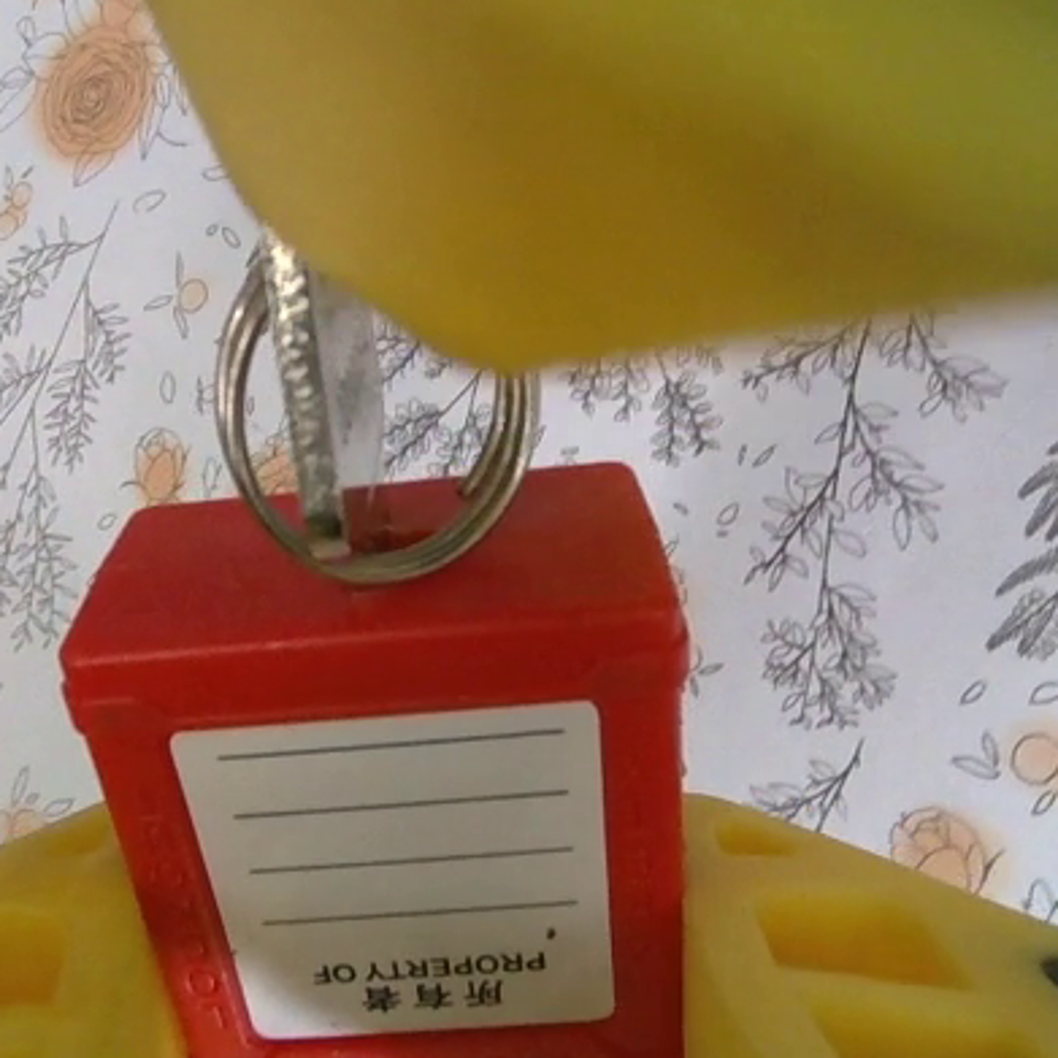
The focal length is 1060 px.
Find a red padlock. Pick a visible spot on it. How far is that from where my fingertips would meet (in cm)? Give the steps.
Where the fingertips would meet: at (424, 852), depth ≈ 9.4 cm
Red padlock: at (391, 802), depth ≈ 6.6 cm
Forward = object depth - fingertip depth = 6.6 - 9.4 = -2.8 cm
Right of the fingertips ≈ -0.3 cm
Down from the fingertips ≈ -1.3 cm
Straight-line distance = sqrt(forward^2 + right^2 + down^2) = sqrt((-2.8)^2 + (-0.3)^2 + (-1.3)^2) = 3.1 cm
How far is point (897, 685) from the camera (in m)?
0.200
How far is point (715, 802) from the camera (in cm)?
8.7
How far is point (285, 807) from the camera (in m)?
0.066
